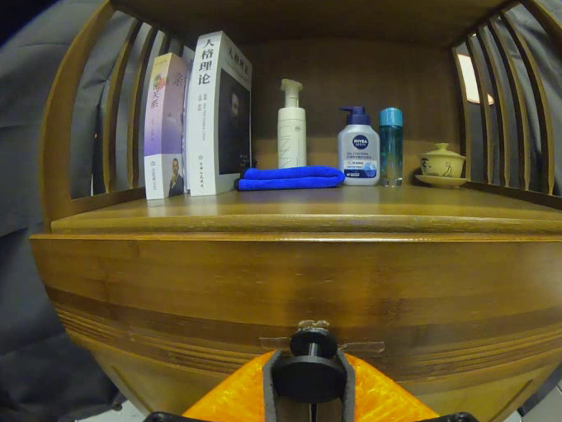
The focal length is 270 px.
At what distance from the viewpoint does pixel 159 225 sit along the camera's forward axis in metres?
0.172

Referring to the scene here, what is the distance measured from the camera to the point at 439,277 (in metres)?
0.132

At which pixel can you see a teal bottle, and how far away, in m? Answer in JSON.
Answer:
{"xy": [391, 145], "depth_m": 0.377}

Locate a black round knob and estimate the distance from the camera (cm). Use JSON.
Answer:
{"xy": [310, 370], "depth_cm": 10.4}

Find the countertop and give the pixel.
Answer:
(358,209)

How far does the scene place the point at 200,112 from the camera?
29.5cm

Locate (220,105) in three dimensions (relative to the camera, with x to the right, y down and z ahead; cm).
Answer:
(-7.9, -15.5, 31.3)

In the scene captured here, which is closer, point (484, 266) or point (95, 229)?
point (484, 266)

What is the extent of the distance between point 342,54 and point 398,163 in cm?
29.6

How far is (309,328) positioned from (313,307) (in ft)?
0.047

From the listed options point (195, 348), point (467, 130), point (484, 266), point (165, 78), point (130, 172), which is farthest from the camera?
point (467, 130)

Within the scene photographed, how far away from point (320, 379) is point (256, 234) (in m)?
0.097

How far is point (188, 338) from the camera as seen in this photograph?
0.559ft

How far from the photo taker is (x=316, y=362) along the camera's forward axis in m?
0.105

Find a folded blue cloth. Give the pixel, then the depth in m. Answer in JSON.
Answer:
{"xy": [290, 178], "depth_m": 0.336}

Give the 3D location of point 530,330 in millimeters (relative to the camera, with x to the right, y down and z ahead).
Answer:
(192, 98, 120)

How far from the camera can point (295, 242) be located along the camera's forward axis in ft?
0.481

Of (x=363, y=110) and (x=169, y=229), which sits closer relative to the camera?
(x=169, y=229)

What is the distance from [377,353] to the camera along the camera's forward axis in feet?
0.458

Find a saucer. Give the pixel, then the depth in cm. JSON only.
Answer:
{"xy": [441, 181], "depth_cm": 36.6}

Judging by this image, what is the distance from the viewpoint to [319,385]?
0.101 meters

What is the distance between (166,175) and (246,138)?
0.162 metres

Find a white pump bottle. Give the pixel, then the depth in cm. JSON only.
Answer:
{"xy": [291, 126], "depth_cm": 38.2}
